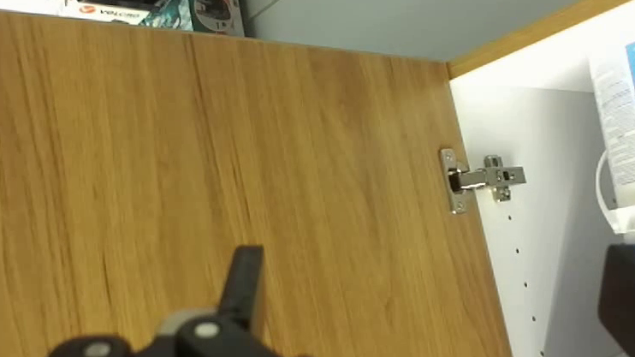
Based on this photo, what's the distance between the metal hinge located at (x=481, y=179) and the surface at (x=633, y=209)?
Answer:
12.6 cm
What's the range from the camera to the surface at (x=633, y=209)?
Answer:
52.1 cm
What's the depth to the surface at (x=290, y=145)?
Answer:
44.7 cm
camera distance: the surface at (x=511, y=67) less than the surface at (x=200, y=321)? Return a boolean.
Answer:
false
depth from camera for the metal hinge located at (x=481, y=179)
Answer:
57.6 cm
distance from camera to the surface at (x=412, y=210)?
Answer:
52.2 cm
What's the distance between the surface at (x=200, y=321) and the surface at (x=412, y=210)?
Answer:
41.9 cm
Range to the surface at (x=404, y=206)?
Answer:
51.7 cm
